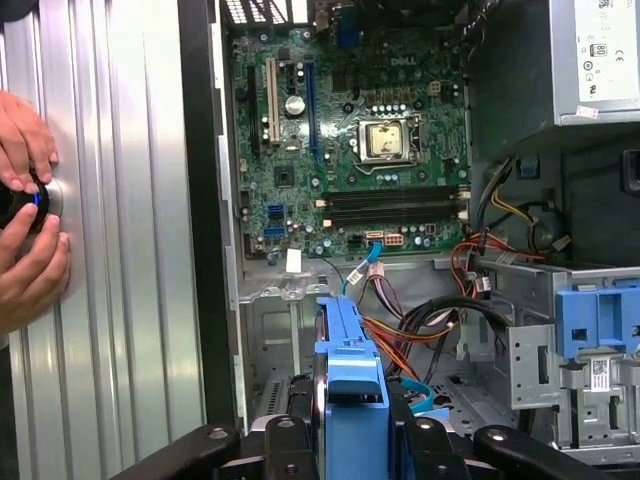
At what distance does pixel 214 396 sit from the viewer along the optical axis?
27.1cm

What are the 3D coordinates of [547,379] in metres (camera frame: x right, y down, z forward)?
(0.166, 0.098, 0.285)

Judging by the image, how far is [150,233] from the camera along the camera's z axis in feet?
1.446

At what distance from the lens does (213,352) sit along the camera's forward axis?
269 mm

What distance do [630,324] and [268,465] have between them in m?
0.294

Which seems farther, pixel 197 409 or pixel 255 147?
pixel 197 409

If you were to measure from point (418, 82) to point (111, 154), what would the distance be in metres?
0.345

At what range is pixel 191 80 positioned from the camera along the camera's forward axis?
263mm

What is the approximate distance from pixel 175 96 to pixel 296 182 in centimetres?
16.7

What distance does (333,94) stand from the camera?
417 millimetres

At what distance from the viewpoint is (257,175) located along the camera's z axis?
419 millimetres

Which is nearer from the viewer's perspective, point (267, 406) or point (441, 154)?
point (267, 406)

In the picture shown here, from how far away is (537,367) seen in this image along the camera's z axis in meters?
0.284

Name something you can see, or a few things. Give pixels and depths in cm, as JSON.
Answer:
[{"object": "blue carrier", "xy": [351, 366], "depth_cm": 13.6}]

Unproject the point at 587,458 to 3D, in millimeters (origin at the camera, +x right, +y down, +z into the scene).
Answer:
(197, 158, 288)

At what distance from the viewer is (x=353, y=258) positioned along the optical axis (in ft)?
1.412

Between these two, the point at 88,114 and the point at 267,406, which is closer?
the point at 267,406

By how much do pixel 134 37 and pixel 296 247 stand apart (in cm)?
29.3
